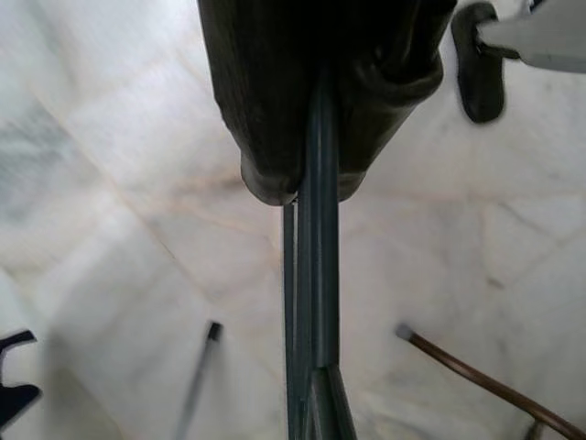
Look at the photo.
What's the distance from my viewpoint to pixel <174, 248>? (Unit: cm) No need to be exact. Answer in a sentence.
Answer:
I'd estimate 63 cm.
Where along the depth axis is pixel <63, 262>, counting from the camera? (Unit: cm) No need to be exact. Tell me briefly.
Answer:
Estimated at 63 cm.
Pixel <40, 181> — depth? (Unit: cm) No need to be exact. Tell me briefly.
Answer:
About 61 cm from the camera.
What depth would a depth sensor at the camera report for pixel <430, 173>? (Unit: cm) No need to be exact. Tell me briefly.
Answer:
Roughly 63 cm from the viewpoint.
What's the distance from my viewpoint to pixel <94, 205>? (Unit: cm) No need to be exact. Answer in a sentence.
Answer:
It's 62 cm away.
